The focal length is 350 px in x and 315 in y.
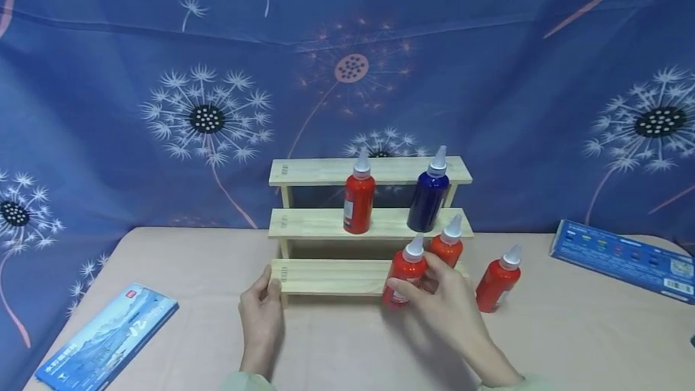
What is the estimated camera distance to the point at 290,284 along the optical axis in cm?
51.4

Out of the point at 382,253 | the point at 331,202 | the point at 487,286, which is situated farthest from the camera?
the point at 331,202

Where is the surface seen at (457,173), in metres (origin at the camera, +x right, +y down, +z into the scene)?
(0.161, -0.036, 0.568)

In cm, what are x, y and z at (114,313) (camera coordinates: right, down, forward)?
(-35.8, 20.1, 48.6)

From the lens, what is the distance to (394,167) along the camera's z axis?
55.8 centimetres

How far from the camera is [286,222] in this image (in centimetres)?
53.8

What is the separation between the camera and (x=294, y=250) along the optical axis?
24.44 inches

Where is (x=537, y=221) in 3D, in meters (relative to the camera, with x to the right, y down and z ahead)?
(0.353, 0.056, 0.733)

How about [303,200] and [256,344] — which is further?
[303,200]

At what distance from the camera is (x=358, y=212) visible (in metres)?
0.50

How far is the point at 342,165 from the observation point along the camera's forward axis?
1.897 feet

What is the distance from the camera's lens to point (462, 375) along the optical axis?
0.48 metres

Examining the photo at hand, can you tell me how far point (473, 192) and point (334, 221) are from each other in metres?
0.26

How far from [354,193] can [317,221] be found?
9.4cm

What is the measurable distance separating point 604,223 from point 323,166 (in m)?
0.55

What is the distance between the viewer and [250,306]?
17.90 inches

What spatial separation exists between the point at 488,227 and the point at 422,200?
0.959 feet

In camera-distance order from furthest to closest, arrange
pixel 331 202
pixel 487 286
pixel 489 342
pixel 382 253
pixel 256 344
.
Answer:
pixel 331 202 > pixel 382 253 > pixel 487 286 > pixel 256 344 > pixel 489 342

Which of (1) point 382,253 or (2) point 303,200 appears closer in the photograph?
(1) point 382,253

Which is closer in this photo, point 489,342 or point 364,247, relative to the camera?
point 489,342

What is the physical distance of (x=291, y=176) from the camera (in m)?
0.55

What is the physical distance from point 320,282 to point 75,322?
389 millimetres

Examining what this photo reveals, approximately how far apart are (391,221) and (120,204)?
0.49 m
